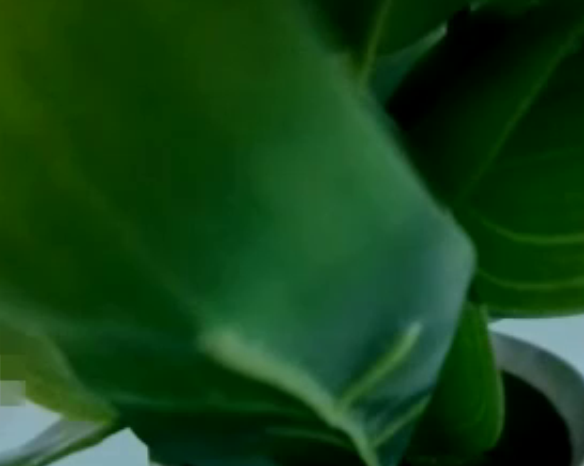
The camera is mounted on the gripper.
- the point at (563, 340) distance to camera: 27.8 centimetres
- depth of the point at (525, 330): 33.4 centimetres
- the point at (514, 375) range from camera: 7.8 centimetres
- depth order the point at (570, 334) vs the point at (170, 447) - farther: The point at (570, 334)
